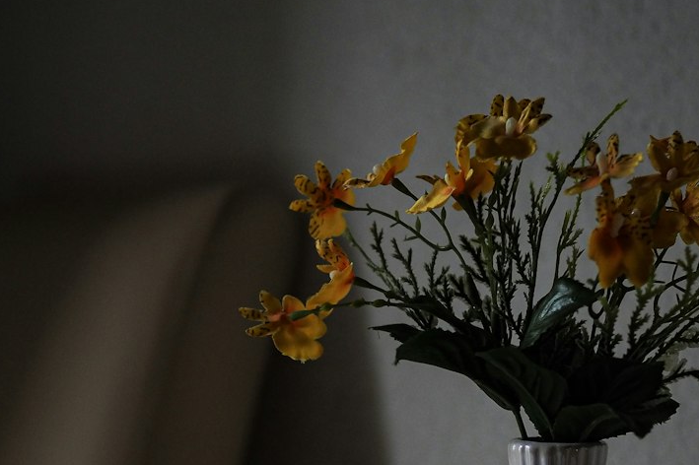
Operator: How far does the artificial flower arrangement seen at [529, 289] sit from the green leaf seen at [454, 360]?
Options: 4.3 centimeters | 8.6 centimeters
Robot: 4.3 centimeters
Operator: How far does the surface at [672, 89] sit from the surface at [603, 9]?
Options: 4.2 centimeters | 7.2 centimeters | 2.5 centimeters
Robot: 7.2 centimeters
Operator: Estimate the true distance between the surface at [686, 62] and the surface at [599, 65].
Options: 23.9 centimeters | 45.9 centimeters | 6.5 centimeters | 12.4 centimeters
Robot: 6.5 centimeters
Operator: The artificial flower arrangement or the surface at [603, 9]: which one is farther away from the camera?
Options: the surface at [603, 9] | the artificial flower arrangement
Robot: the surface at [603, 9]
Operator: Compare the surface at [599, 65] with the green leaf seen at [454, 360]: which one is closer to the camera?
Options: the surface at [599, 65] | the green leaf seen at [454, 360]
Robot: the green leaf seen at [454, 360]
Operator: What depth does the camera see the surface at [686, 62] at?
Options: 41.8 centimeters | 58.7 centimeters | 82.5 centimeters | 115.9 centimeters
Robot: 115.9 centimeters
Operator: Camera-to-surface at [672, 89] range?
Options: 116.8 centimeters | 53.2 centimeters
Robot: 116.8 centimeters
